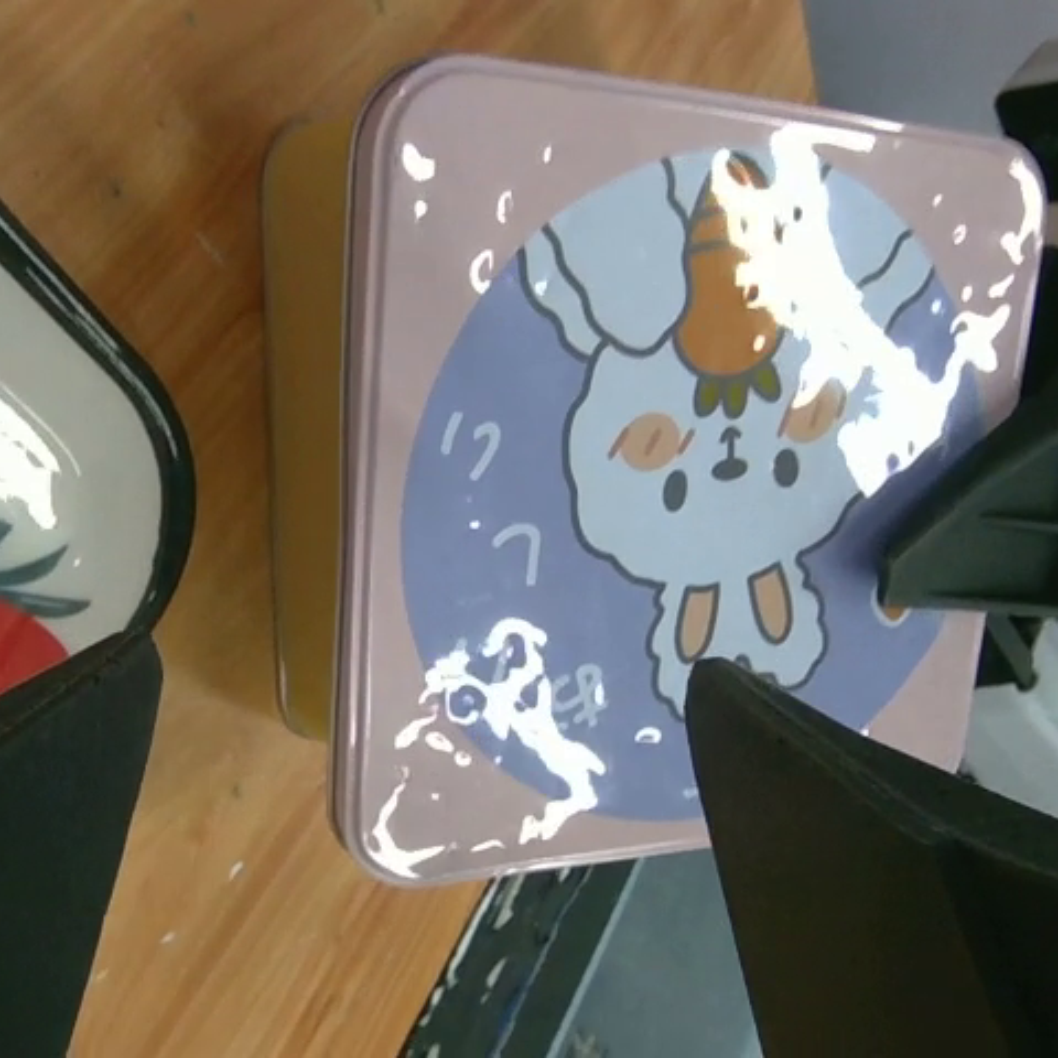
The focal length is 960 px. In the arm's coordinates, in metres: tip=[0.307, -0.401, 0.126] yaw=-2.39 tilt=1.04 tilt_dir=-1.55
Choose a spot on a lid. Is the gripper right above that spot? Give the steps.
Lid: at (686, 441)
Where the gripper would land: (73, 558)
Gap right in the picture ≈ 0.097 m
Gap up in the picture ≈ 0.029 m
Picture right, in the arm's axes = (cos(yaw), sin(yaw)) = (cos(-2.39), sin(-2.39)) = (-0.731, -0.683)
Picture up, in the arm's axes = (-sin(yaw), cos(yaw)) = (0.683, -0.731)
Move = gap right × picture right + gap up × picture up = 0.097 × (-0.731, -0.683) + 0.029 × (0.683, -0.731) = (-0.051, -0.087) m
Target = tip + move = (0.307, -0.401) + (-0.051, -0.087) = (0.256, -0.488) m
Distance to move = √((-0.051)² + (-0.087)²) = 0.101 m
Lined up (within 0.02 m)? 0.101 ≥ 0.02, so no
